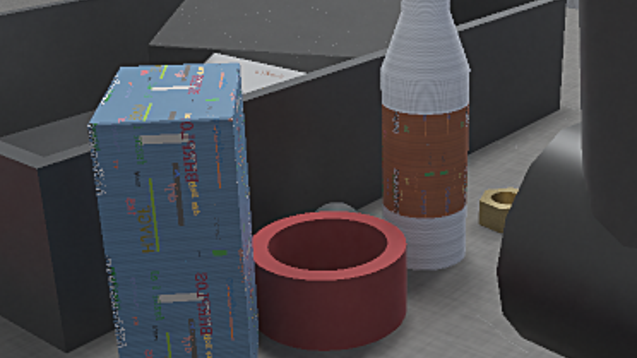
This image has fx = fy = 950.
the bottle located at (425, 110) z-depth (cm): 62.4
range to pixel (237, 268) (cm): 47.5
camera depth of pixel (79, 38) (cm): 99.9
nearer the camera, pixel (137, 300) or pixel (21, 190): pixel (137, 300)
